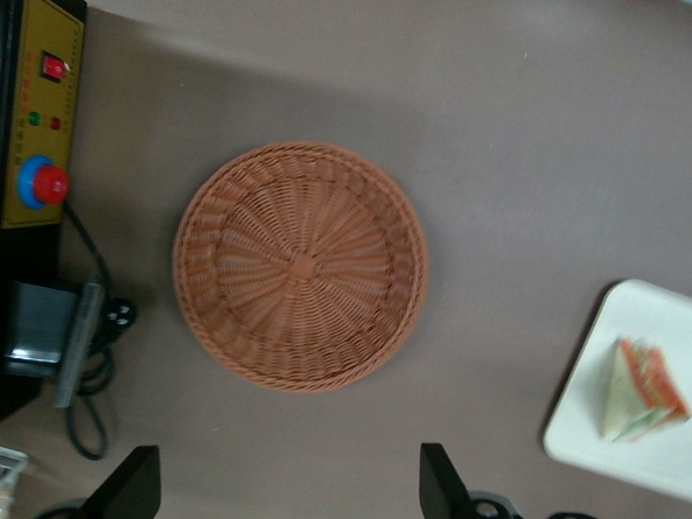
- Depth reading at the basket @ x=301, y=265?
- The range from the camera to the basket @ x=301, y=265 is 55.6 centimeters.
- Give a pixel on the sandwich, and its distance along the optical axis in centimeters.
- x=642, y=390, 53.1 centimeters
